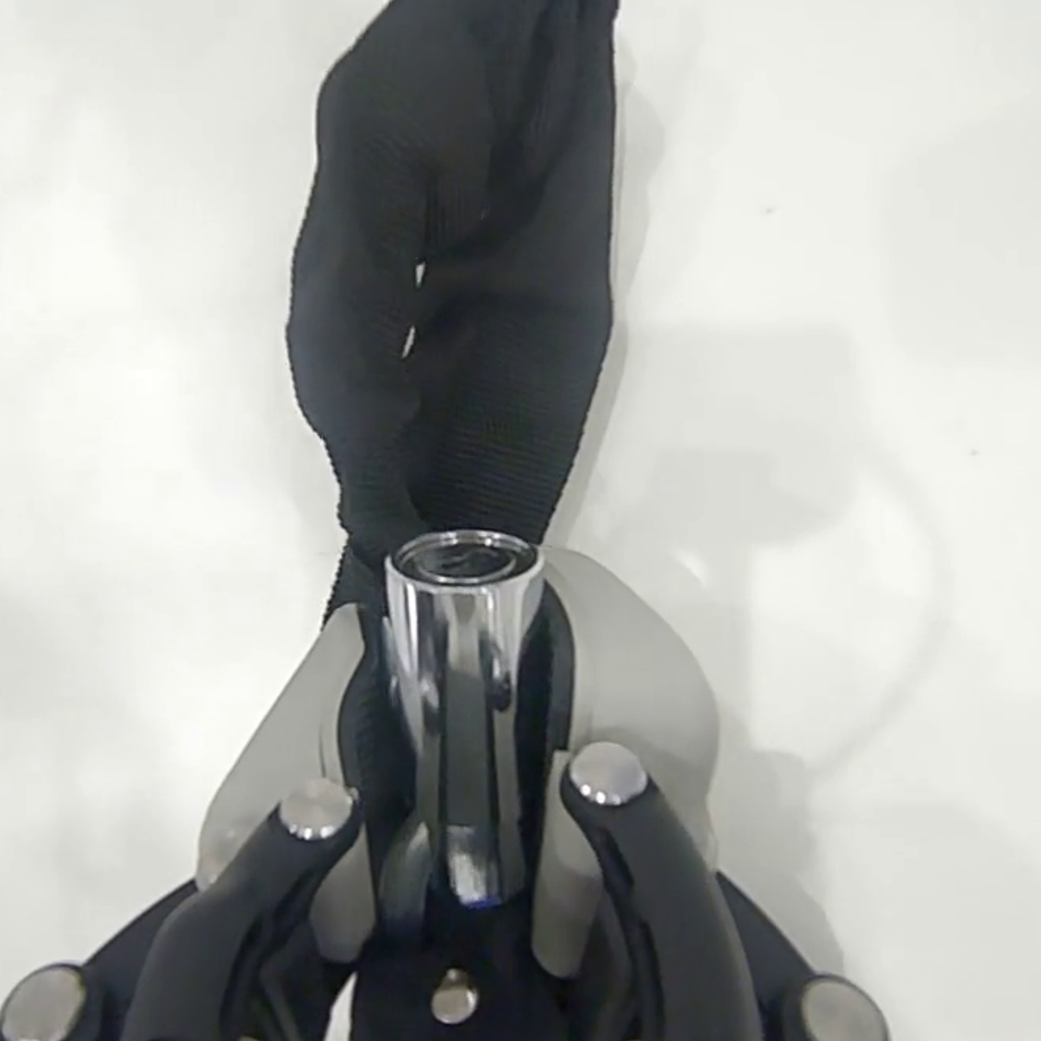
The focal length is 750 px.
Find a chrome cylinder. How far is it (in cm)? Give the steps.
Location: (452, 605)
Opposite edges: (454, 901), (466, 530)
Span in pixels = √((466 − 454)² + (901 − 530)²) = 371 px
Actual span ≈ 5.4 cm
Depth = focal length × actual span ÷ span in pixels = 750 × 5.4 ÷ 371 = 10.9 cm
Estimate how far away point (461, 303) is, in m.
0.118
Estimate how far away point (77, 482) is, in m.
0.170
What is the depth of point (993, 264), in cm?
11.8
